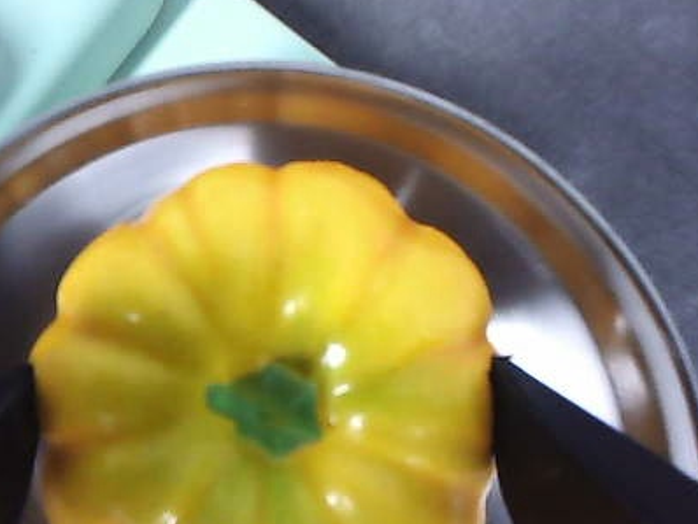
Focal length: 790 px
- Distance between end-effector fingertips and the pumpkin at (x=274, y=386)? Use cm.
- Around 2.1 centimetres, I'd say.
